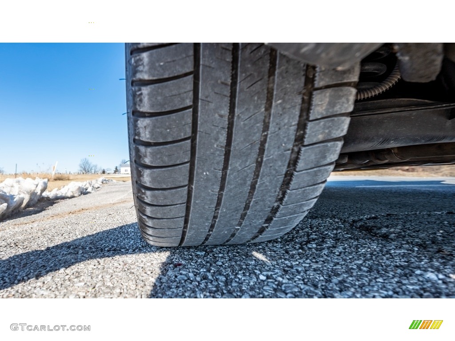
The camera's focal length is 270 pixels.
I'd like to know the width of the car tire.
Approximately 22.0 centimetres.
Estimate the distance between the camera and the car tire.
26.2 centimetres or so.
